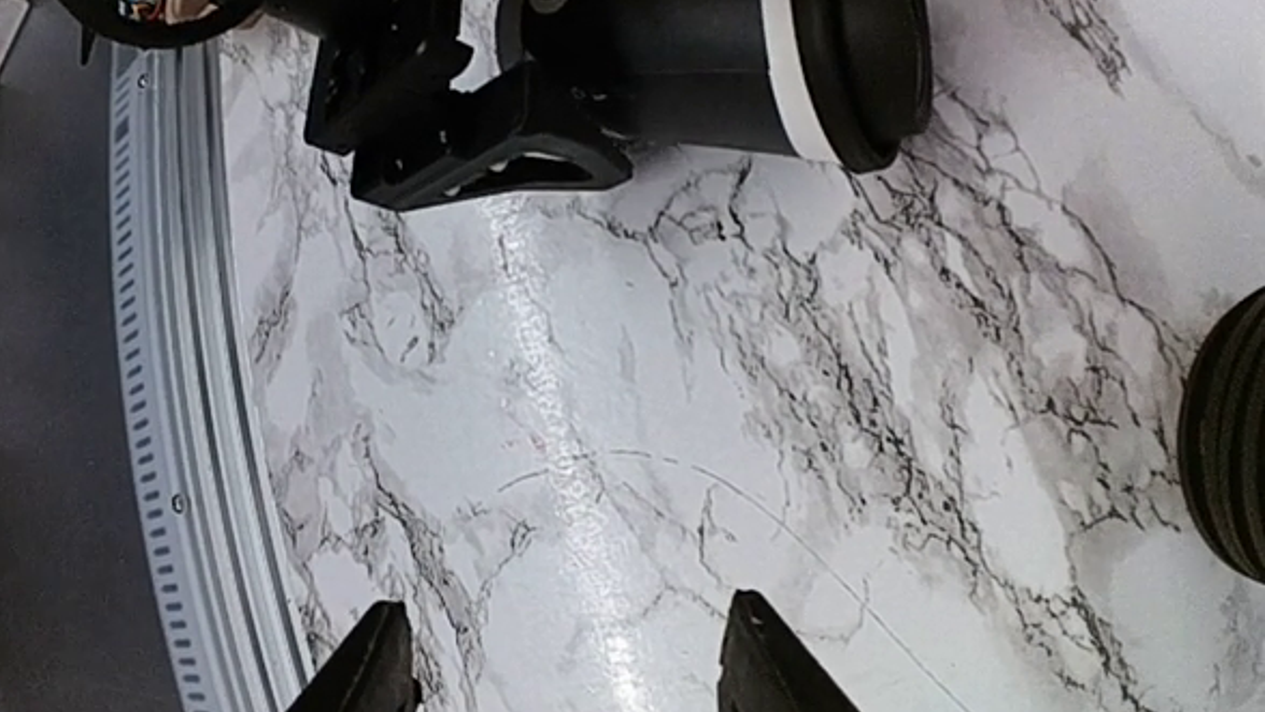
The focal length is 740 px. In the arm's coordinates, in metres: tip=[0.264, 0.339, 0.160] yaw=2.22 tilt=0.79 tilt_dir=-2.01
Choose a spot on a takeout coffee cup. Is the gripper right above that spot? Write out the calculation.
Takeout coffee cup: pixel (706, 9)
Where the gripper would land: (760, 514)
Error right in the picture ≈ 0.012 m, after correcting for the viewing angle (in raw pixels, the point is left of the landing spot)
Error up in the picture ≈ 0.124 m
Picture right, in the arm's axes = (cos(yaw), sin(yaw)) = (cos(2.22), sin(2.22)) = (-0.605, 0.797)
Picture up, in the arm's axes = (-sin(yaw), cos(yaw)) = (-0.797, -0.605)
Move = error right × picture right + error up × picture up = 0.012 × (-0.605, 0.797) + 0.124 × (-0.797, -0.605) = (-0.106, -0.065) m
New position = tip + move = (0.264, 0.339) + (-0.106, -0.065) = (0.158, 0.274) m
Length of the move = √((-0.106)² + (-0.065)²) = 0.124 m
Lined up (within 0.02 m)? 0.124 ≥ 0.02, so no
